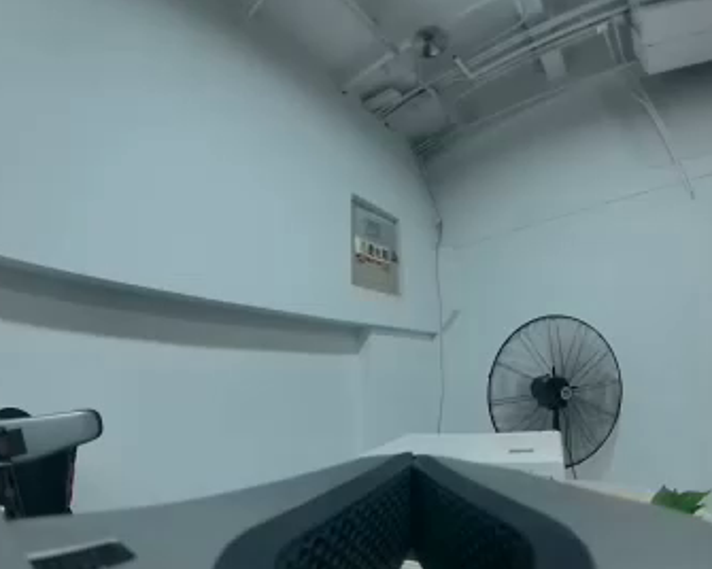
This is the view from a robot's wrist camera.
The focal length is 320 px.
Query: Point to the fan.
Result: (x=555, y=385)
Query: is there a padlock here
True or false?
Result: False.
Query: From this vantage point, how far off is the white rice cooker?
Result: I can't see the white rice cooker here.
